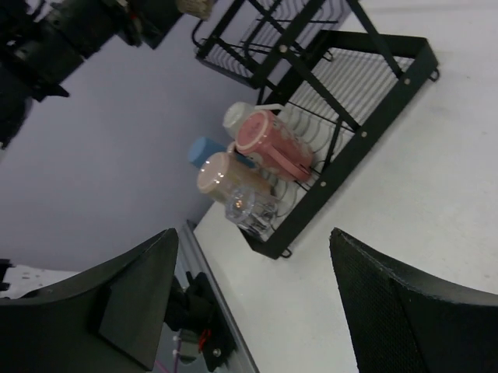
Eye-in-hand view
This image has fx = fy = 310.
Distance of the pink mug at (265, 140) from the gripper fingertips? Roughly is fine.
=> Roughly 35 centimeters
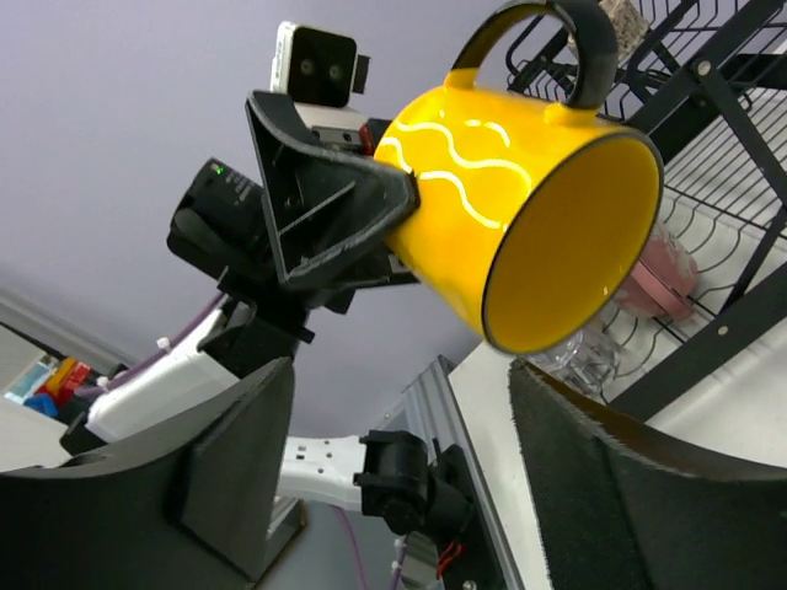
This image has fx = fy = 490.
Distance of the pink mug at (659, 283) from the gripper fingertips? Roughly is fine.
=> Roughly 35 centimeters
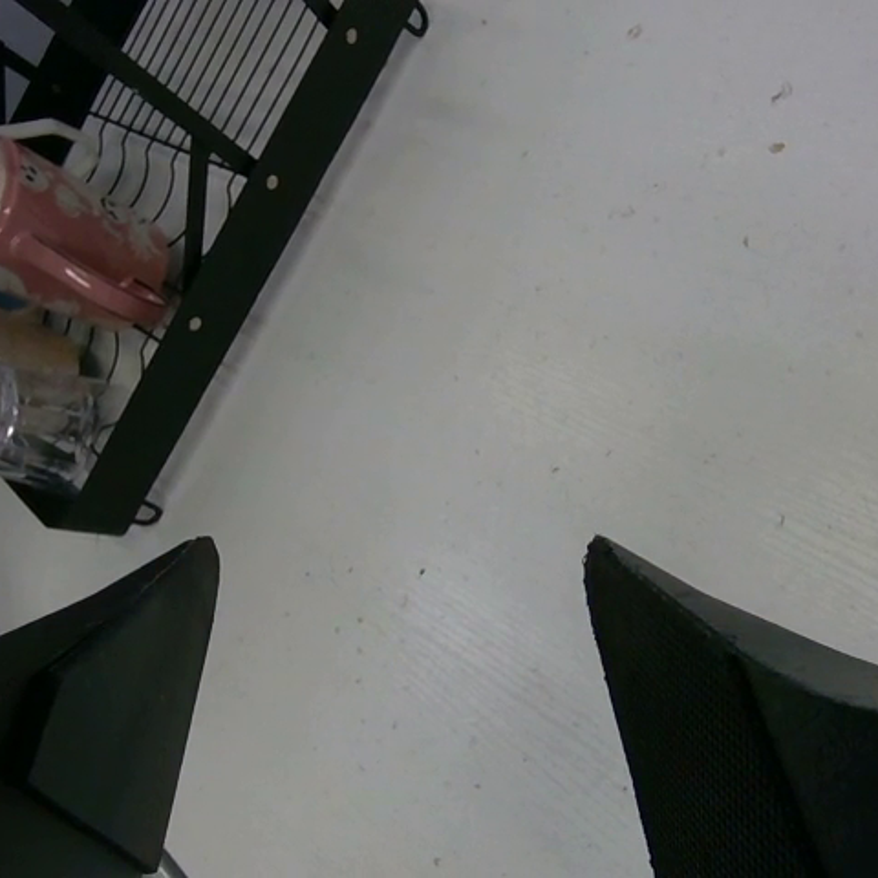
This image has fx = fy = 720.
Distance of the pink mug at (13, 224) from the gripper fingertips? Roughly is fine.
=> Roughly 36 centimeters
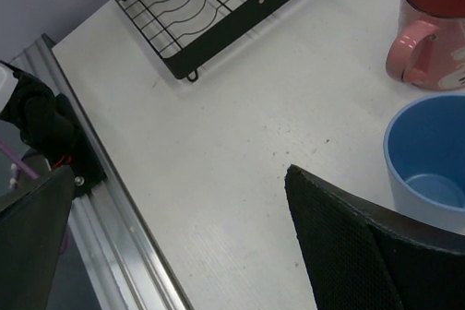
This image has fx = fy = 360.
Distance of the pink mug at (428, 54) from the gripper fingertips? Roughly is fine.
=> Roughly 30 centimeters
